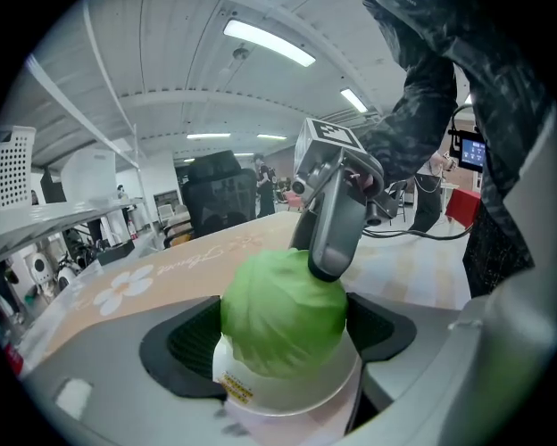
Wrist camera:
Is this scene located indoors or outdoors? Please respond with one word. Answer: Indoors
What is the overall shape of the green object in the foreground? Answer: Roughly round
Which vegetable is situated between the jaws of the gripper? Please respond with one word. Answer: Cabbage
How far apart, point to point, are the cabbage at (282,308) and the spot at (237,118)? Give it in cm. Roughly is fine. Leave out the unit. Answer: 437
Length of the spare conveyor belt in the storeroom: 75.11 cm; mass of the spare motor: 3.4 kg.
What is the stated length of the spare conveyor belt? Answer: 75.11 cm
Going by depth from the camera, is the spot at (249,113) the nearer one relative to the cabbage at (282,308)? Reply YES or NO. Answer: NO
